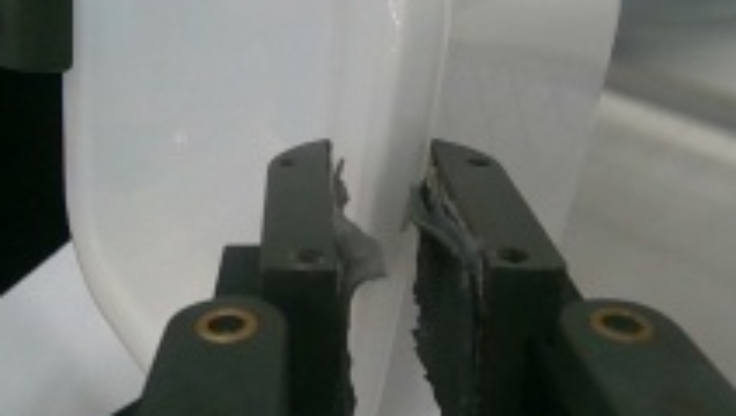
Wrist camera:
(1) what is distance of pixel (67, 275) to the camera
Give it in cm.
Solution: 54.8 centimeters
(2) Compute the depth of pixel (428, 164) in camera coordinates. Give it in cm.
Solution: 10.2 centimeters
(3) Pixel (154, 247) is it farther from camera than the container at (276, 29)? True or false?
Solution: true
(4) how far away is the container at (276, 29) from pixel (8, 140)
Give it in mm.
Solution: 1197 millimeters
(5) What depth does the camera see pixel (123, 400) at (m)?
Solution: 0.459 meters
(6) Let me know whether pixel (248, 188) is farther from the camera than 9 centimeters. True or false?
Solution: true
